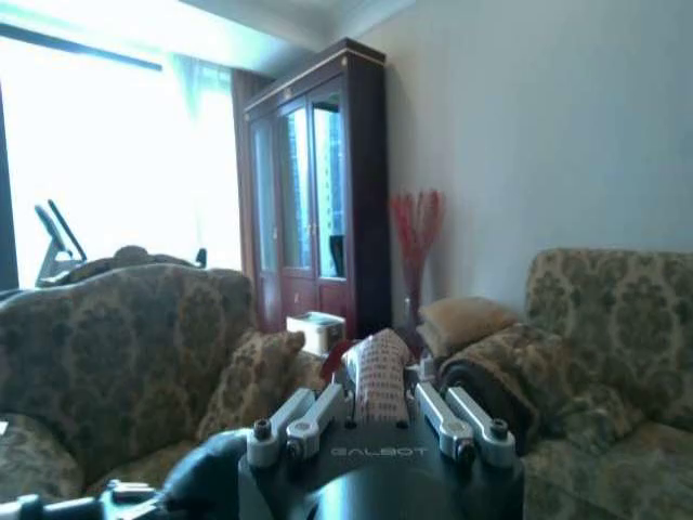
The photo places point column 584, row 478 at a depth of 4 ft.
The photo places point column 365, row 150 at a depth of 9 ft.
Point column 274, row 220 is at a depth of 11 ft.
